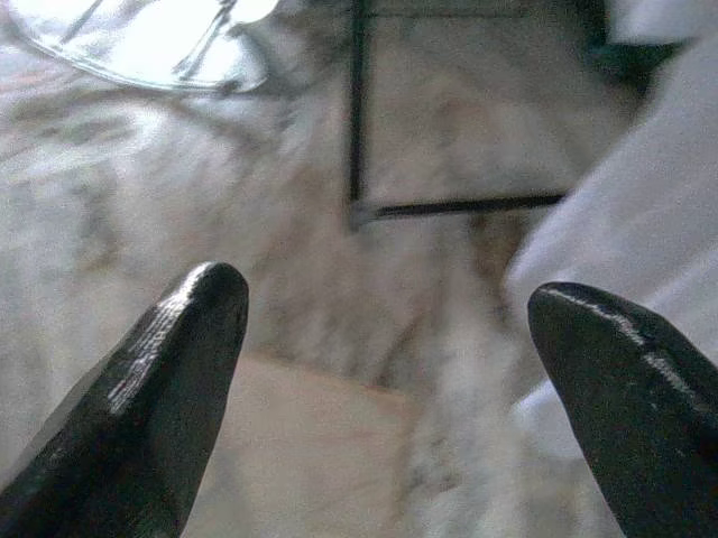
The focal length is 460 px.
In this picture, how far from the camera is the spot at (x=40, y=220)? (in mm) Just the number.
Answer:
824
Say the depth of the spot at (x=103, y=191). (in mm) Just the number.
Answer:
860
What distance is the spot at (x=73, y=107) from the camera at? (in mm) Just the number.
Answer:
945
depth from camera for the spot at (x=333, y=254)
(in mm) Just the number.
Answer:
851
What depth does the camera see the spot at (x=512, y=349) at? (in mm) Just the number.
Answer:
810
Check whether the distance from the camera to the spot at (x=283, y=226) is below 1000 millimeters.
Answer:
Yes.
Taking depth into account, what's the distance between the spot at (x=425, y=157) and the spot at (x=73, y=107)? (in mm) Just the number.
Answer:
742
Depth of the spot at (x=425, y=157) from the viewer? (in mm) Just the number.
Answer:
985
